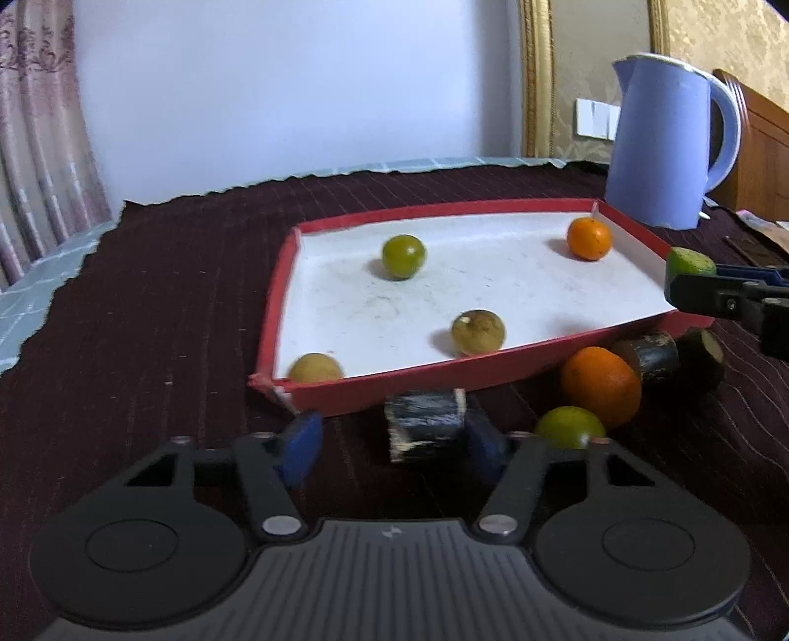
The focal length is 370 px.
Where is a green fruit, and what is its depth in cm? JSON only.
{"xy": [404, 257], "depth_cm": 27.2}
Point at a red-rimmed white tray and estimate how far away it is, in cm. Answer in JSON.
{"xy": [276, 316], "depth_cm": 21.3}
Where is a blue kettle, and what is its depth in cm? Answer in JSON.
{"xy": [666, 148], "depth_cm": 32.0}
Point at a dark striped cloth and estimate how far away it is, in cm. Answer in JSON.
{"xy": [173, 296], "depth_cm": 29.8}
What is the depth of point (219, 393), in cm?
20.1
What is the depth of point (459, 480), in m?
0.150
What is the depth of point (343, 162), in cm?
86.0
